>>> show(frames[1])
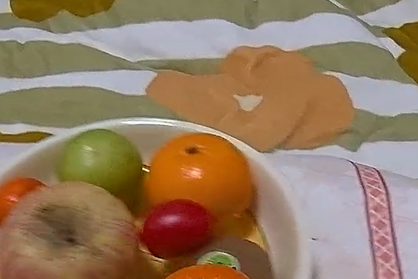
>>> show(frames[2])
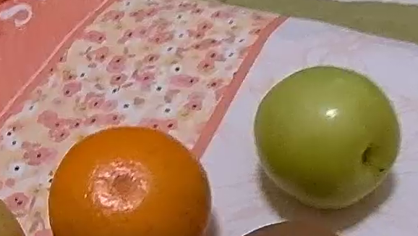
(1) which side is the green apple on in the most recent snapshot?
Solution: Right.
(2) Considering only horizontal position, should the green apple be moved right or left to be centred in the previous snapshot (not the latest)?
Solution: Right.
